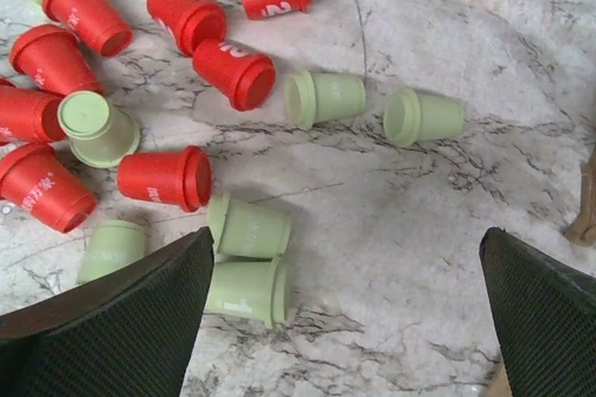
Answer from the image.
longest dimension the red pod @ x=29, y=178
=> 4.7cm
